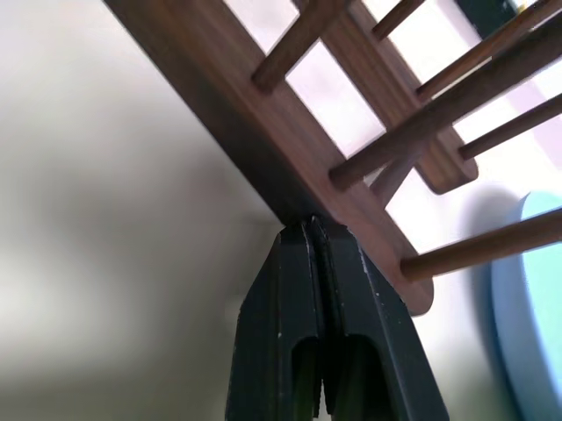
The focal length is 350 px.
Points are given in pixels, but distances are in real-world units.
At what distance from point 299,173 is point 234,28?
0.044 m

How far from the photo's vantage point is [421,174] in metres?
0.176

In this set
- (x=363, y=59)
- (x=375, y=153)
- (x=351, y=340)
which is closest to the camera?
(x=351, y=340)

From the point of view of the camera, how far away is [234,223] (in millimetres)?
103

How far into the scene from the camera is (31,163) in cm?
7.8

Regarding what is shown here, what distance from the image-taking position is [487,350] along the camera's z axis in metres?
0.154

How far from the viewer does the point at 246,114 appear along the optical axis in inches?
3.60

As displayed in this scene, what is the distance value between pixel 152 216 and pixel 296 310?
1.90 inches

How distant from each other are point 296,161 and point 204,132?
3.4cm

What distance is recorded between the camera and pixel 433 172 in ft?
0.567

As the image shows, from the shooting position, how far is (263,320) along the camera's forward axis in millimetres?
62

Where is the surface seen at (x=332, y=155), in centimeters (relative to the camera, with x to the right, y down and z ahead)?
(1.6, -1.6, 10.2)

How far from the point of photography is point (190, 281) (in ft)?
0.290

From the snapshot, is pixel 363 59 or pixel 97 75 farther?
pixel 363 59

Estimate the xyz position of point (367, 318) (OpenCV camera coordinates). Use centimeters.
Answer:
(1.6, 1.9, 6.0)

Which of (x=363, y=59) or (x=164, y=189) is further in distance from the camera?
(x=363, y=59)

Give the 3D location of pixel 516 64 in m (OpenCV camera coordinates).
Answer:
(0.044, -0.027, 0.063)

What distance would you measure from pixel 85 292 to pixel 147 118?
0.050 metres

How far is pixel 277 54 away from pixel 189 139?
1.46 inches

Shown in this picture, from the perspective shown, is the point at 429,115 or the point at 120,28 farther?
the point at 120,28

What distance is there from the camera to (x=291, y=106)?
0.099 m

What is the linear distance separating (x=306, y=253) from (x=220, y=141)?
48mm

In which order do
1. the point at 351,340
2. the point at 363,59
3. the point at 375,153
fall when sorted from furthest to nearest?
the point at 363,59 > the point at 375,153 > the point at 351,340
